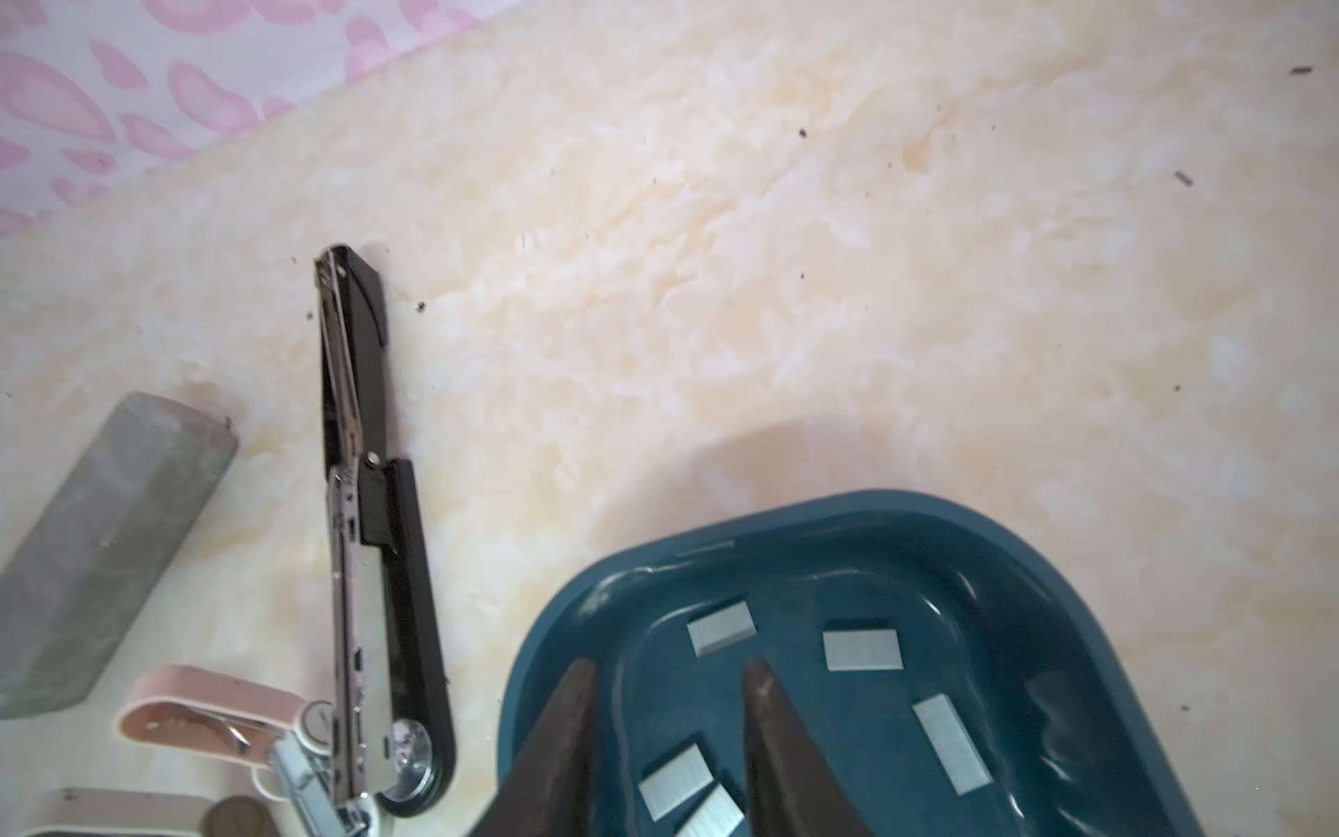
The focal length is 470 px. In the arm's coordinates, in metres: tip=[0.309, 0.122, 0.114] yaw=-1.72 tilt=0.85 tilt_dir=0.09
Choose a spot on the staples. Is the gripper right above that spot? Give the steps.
Staples: pixel (720, 626)
Going straight down, the gripper lands at: (729, 644)
Gap right in the picture ≈ -0.003 m
Gap up in the picture ≈ 0.006 m
Picture right, in the arm's axes = (cos(yaw), sin(yaw)) = (cos(-1.72), sin(-1.72)) = (-0.149, -0.989)
Picture up, in the arm's axes = (-sin(yaw), cos(yaw)) = (0.989, -0.149)
Move = gap right * picture right + gap up * picture up = -0.003 * (-0.149, -0.989) + 0.006 * (0.989, -0.149) = (0.006, 0.002) m
New position = tip + move = (0.309, 0.122) + (0.006, 0.002) = (0.315, 0.124) m
Distance to move = sqrt(0.006^2 + 0.002^2) = 0.006 m
Lined up (within 0.02 m)? 0.006 < 0.02, so yes
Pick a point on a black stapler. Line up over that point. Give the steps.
Black stapler: pixel (412, 579)
Going straight down, the gripper lands at: (729, 644)
Gap right in the picture ≈ -0.152 m
Gap up in the picture ≈ 0.026 m
Picture right, in the arm's axes = (cos(yaw), sin(yaw)) = (cos(-1.72), sin(-1.72)) = (-0.149, -0.989)
Picture up, in the arm's axes = (-sin(yaw), cos(yaw)) = (0.989, -0.149)
Move = gap right * picture right + gap up * picture up = -0.152 * (-0.149, -0.989) + 0.026 * (0.989, -0.149) = (0.048, 0.146) m
New position = tip + move = (0.309, 0.122) + (0.048, 0.146) = (0.357, 0.268) m
Distance to move = sqrt(0.048^2 + 0.146^2) = 0.154 m
Already lined up (within 0.02 m)? 0.154 >= 0.02, so no
